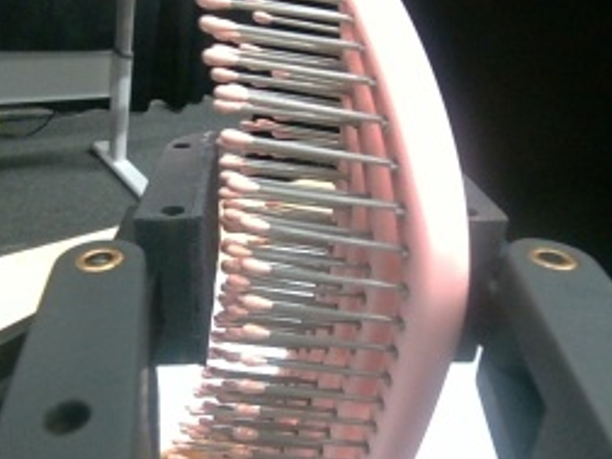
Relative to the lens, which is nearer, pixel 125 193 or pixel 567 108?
pixel 567 108

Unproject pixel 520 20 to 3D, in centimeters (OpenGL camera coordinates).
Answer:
(43.5, 42.6, -108.4)

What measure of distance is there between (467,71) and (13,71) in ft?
3.976

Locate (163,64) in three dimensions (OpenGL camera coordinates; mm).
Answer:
(-585, 678, -2097)

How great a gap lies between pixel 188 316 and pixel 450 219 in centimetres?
4.2

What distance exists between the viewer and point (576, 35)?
39.77 inches

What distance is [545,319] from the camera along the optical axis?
65 mm

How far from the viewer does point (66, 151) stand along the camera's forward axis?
1.751 m

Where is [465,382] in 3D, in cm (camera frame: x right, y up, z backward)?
(10.1, -9.8, -35.0)

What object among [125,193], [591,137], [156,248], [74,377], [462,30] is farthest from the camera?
[125,193]

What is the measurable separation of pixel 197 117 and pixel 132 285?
2324mm

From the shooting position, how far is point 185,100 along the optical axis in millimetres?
2288

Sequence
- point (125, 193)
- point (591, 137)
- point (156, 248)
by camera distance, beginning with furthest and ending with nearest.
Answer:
point (125, 193) > point (591, 137) > point (156, 248)

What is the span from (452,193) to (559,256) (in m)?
0.017

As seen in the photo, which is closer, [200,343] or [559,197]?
[200,343]

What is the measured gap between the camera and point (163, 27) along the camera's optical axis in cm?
199.9

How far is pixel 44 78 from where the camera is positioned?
1479mm

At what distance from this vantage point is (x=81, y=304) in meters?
0.064

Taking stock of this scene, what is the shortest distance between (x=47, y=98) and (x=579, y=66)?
1388 mm

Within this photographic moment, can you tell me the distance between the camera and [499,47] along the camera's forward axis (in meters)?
1.123

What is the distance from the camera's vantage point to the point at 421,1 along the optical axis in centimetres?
126.7

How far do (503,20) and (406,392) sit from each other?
119.7cm

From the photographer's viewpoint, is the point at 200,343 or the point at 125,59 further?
the point at 125,59
